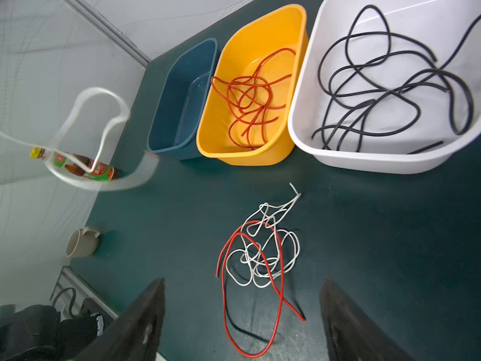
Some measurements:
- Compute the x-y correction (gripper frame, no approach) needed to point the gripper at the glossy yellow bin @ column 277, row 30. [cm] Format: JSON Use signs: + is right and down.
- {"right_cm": 7.0, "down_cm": -14.4}
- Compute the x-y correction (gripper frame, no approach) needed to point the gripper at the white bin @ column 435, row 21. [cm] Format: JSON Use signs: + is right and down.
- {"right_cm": 24.4, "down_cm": -13.6}
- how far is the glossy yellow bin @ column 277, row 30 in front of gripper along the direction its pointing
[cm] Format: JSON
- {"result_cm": 37.7}
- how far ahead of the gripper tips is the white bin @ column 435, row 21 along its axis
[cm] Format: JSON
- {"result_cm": 24.3}
